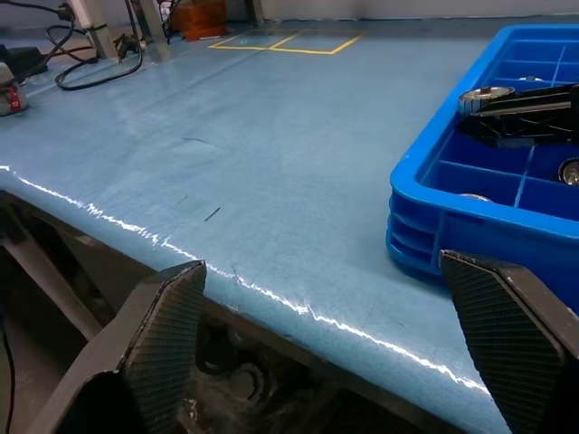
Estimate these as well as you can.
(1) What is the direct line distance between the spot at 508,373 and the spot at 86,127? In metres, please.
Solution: Somewhere around 0.537 m.
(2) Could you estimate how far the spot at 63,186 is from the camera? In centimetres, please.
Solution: 36.5 cm.
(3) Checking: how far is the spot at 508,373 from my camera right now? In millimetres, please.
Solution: 74 mm or so.
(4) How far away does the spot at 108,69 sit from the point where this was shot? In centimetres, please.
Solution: Estimated at 69.2 cm.
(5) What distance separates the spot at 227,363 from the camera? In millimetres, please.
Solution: I'd estimate 856 mm.
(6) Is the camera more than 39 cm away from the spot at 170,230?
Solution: No
